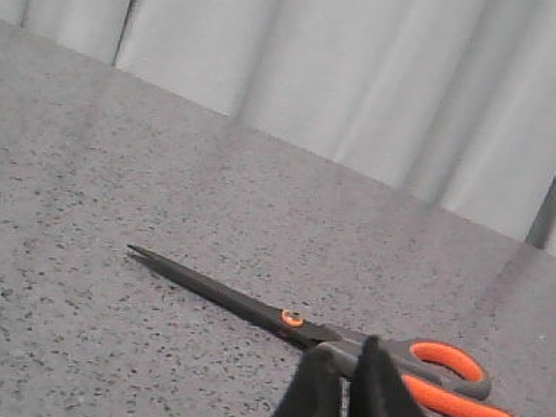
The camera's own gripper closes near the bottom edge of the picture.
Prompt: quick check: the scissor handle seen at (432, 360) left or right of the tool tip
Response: Right

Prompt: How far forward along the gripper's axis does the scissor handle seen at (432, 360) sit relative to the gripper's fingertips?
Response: About 22.0 cm

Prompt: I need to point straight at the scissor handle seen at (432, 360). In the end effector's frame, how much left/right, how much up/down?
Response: Right by 4.7 cm, down by 13.8 cm

